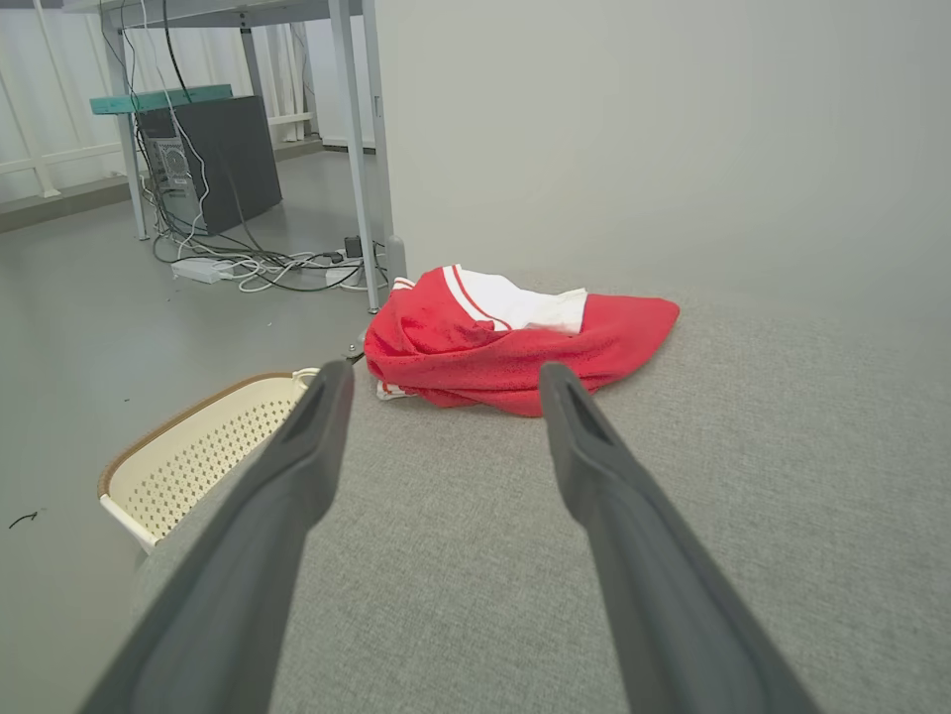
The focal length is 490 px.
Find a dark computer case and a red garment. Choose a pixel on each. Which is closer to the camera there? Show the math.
Dark computer case: pixel (226, 125), depth ≈ 178.8 cm
Red garment: pixel (464, 335), depth ≈ 29.1 cm
Compare the depths: 29.1 < 178.8
Closer to the camera: red garment
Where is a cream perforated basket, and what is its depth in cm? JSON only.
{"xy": [172, 464], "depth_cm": 68.1}
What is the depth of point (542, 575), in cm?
21.4
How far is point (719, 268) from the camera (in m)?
0.731
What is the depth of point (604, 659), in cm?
18.5
